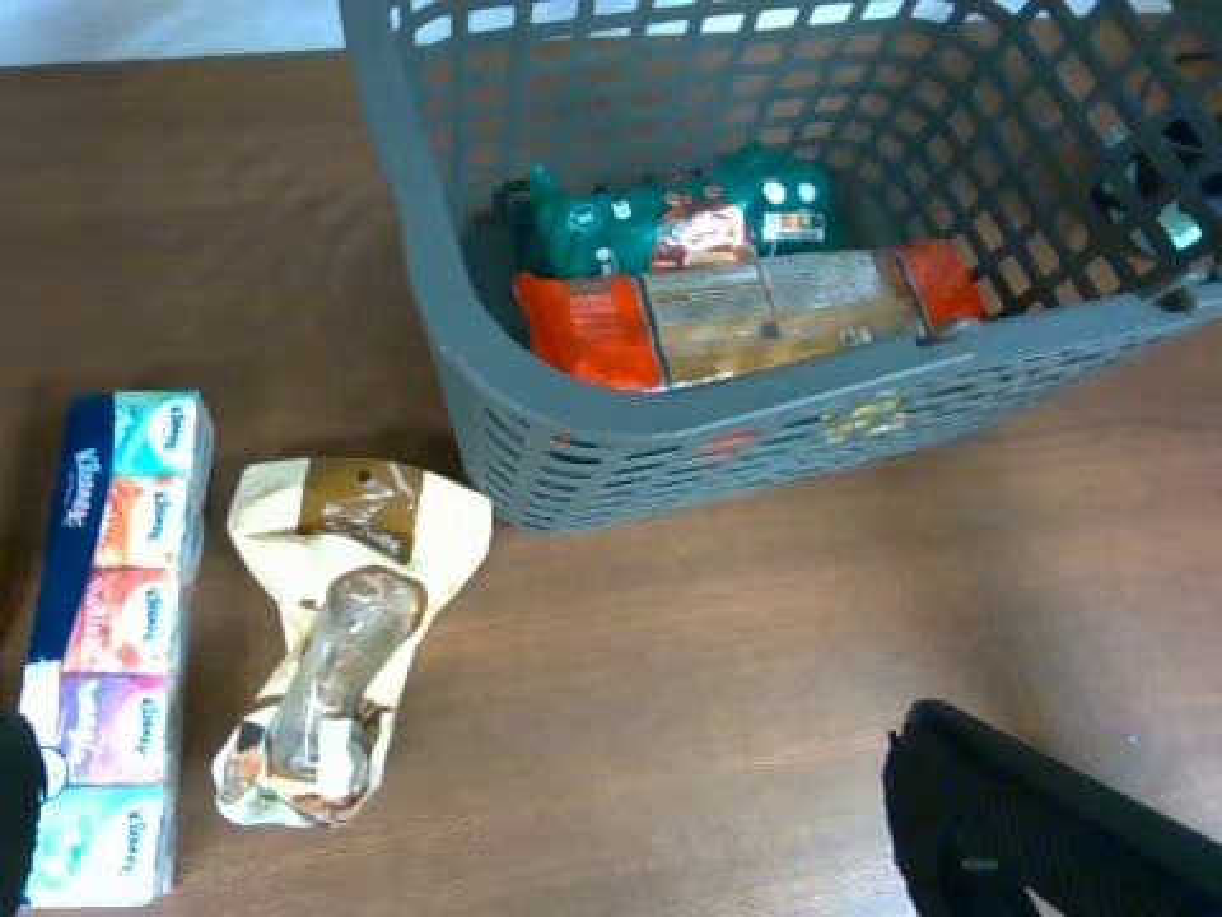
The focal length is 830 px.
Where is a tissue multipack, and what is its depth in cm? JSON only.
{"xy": [136, 462], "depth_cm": 45.8}
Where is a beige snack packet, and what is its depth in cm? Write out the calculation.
Pixel: (362, 533)
Opposite edges: (343, 824), (362, 460)
Size in pixels = sqrt((362 - 343)**2 + (824 - 460)**2) = 364 px
True size ~ 19.3 cm
Depth = focal length * true size / size in pixels = 830 * 19.3 / 364 = 44.0 cm
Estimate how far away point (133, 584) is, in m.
0.432
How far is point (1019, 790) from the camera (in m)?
0.072
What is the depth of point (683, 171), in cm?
58.3
